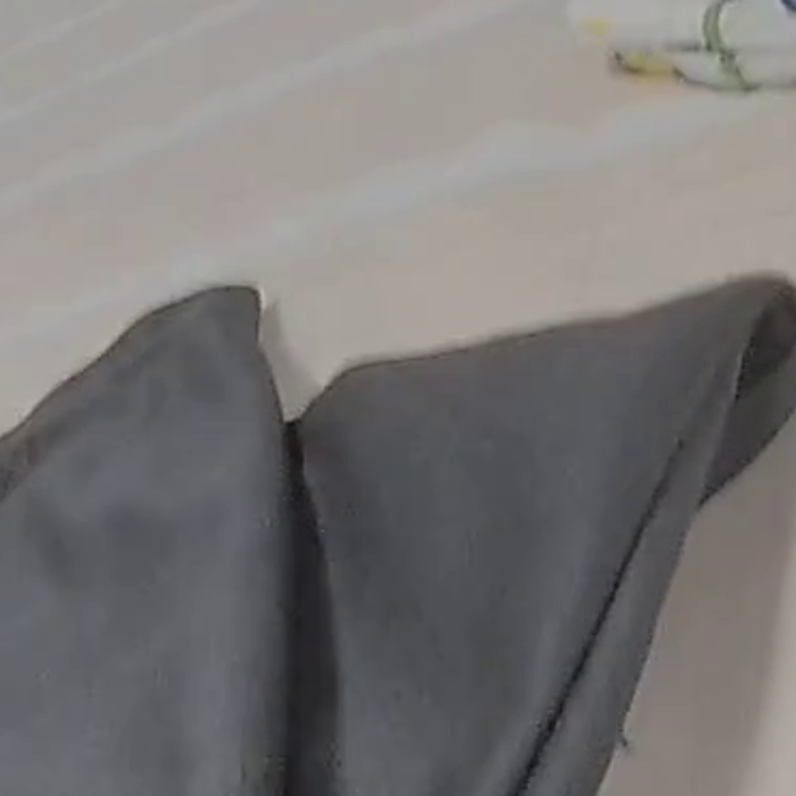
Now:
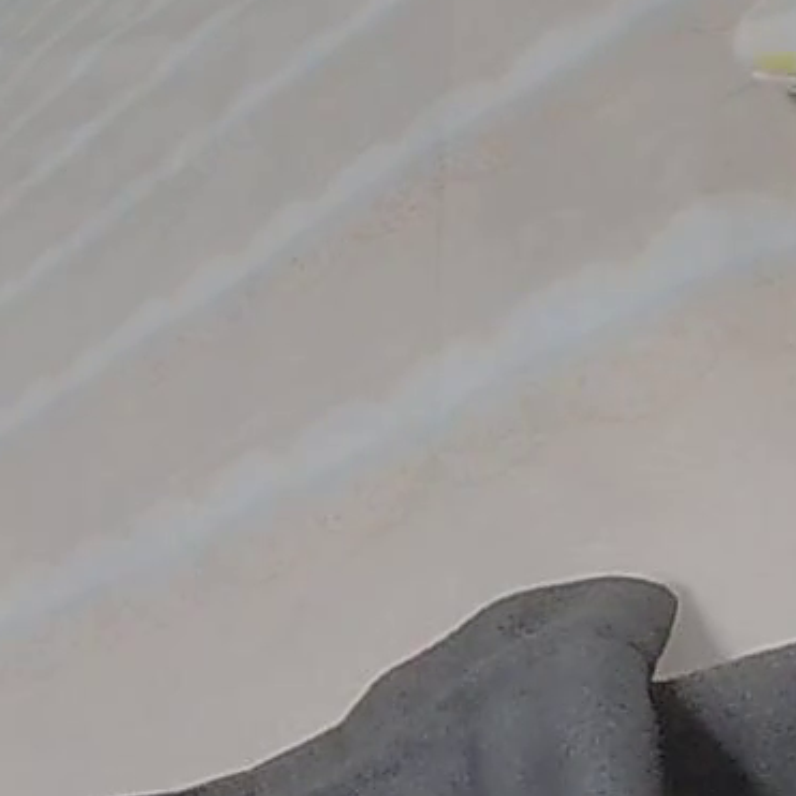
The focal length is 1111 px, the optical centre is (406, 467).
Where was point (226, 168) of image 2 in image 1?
[169, 64]
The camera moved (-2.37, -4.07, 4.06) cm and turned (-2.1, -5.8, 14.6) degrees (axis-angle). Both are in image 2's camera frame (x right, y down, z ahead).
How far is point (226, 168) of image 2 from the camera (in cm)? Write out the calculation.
Same point in image 1: (169, 64)
Lens distortion: too large to triangulate
Estimated depth ≈ 32.4 cm
